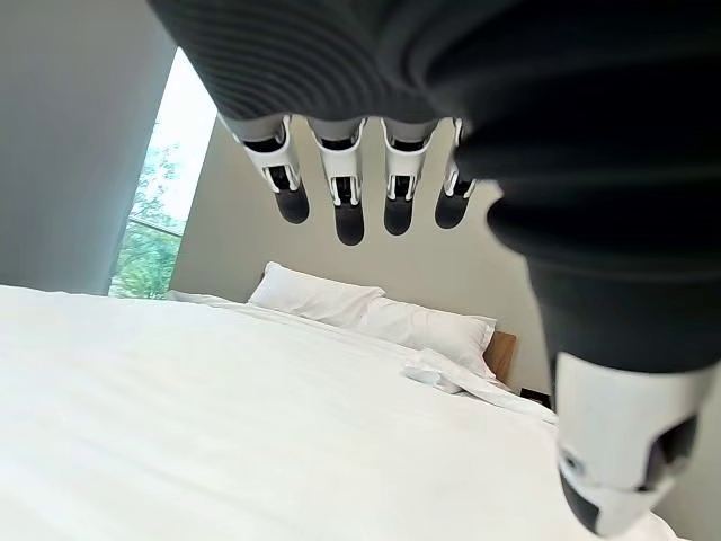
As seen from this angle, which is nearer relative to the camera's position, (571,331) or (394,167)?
(571,331)

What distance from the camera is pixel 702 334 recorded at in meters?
0.054

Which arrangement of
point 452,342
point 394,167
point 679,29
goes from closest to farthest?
point 679,29 → point 394,167 → point 452,342

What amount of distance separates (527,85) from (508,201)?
0.059 feet

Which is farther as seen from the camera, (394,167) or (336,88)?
(394,167)

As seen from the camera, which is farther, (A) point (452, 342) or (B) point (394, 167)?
(A) point (452, 342)

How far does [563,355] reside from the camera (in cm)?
6.8

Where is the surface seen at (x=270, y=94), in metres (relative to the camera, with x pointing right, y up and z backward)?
(-0.020, 0.041, -0.073)

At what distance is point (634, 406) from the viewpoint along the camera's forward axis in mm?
62

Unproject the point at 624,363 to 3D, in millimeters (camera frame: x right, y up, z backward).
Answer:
(44, -12, -60)

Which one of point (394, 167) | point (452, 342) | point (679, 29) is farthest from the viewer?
point (452, 342)

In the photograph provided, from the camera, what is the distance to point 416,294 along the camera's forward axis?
1202 millimetres

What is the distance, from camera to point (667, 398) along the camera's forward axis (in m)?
0.060

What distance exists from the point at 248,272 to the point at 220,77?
52.78 inches

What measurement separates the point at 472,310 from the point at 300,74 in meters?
1.150

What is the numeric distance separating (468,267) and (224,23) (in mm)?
1168

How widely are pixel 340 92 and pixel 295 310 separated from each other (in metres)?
1.161

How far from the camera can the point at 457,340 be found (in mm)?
1072

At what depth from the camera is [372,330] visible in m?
1.134

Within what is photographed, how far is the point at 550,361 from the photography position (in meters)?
0.073

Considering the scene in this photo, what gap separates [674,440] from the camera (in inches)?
2.53

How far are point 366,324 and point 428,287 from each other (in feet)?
0.809

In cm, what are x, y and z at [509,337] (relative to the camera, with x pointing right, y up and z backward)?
(44.6, -14.8, -111.5)
